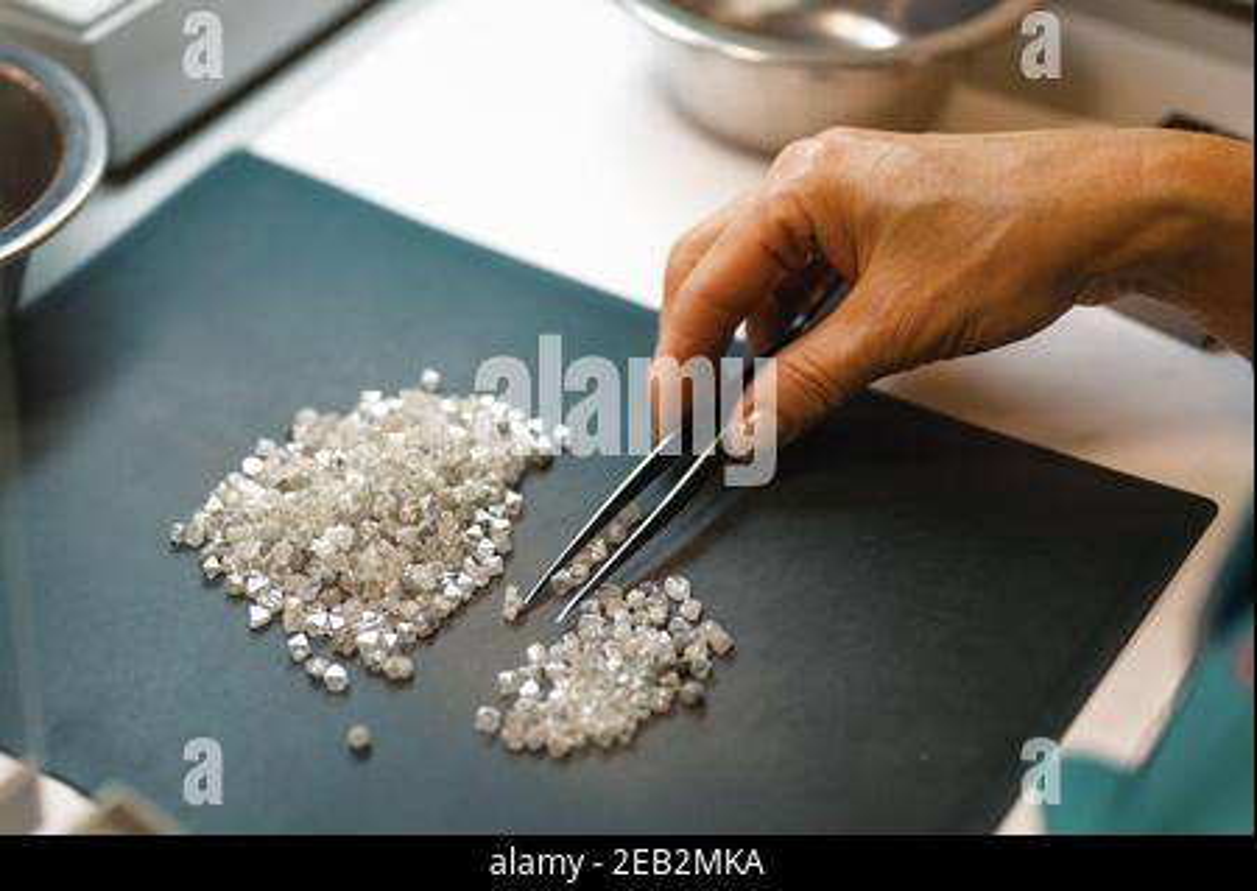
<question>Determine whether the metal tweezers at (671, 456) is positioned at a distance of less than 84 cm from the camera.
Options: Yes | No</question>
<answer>Yes</answer>
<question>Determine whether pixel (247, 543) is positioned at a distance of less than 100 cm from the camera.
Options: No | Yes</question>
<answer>Yes</answer>
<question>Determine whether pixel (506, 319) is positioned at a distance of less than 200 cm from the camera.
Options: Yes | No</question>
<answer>Yes</answer>
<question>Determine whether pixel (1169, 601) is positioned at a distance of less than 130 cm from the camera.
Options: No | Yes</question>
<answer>Yes</answer>
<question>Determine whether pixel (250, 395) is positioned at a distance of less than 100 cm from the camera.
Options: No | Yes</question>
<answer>Yes</answer>
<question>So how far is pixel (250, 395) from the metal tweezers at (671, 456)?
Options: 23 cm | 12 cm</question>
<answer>12 cm</answer>
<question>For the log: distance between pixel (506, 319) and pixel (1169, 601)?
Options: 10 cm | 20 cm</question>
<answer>20 cm</answer>
